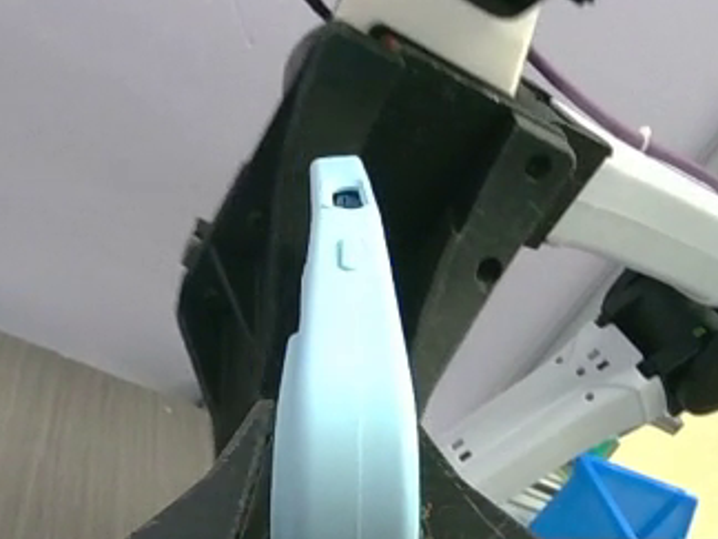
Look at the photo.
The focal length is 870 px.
- Nearer to camera: pixel x=169, y=262, or pixel x=431, y=185?
A. pixel x=431, y=185
B. pixel x=169, y=262
- A. pixel x=431, y=185
- distance from camera to pixel x=639, y=38?
A. 44.3 cm
B. 26.2 cm
C. 74.9 cm
D. 15.5 cm
- C. 74.9 cm
- What's the depth of pixel x=694, y=220 in this frame?
A. 45.8 cm
B. 94.7 cm
C. 22.1 cm
- A. 45.8 cm
- What is the distance between the camera and pixel x=424, y=185?
A. 25.5 cm
B. 12.3 cm
- A. 25.5 cm
- Pixel x=247, y=87: how much farther than pixel x=291, y=469?
A. 121.5 cm
B. 63.4 cm
- B. 63.4 cm
